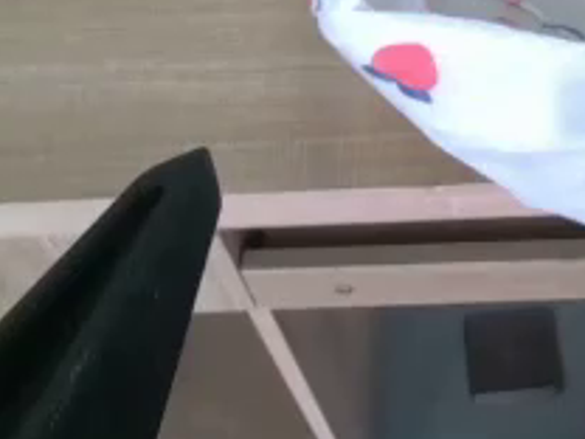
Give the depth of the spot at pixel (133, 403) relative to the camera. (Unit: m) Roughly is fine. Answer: 0.11
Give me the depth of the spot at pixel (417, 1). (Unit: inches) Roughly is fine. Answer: 18
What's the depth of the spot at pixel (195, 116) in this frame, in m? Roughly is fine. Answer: 0.48
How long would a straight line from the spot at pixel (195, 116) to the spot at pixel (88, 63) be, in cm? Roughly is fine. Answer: 7
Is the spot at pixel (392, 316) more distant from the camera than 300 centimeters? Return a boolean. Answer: false
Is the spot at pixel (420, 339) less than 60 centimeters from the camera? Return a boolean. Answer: false
